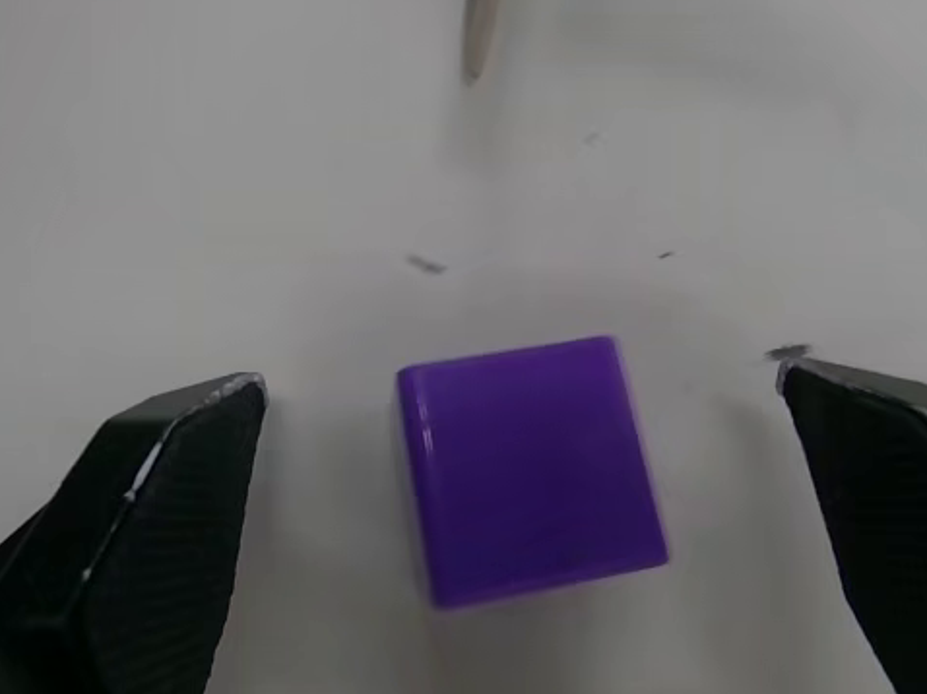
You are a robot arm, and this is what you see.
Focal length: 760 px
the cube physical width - 2.9 cm
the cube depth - 9.1 cm
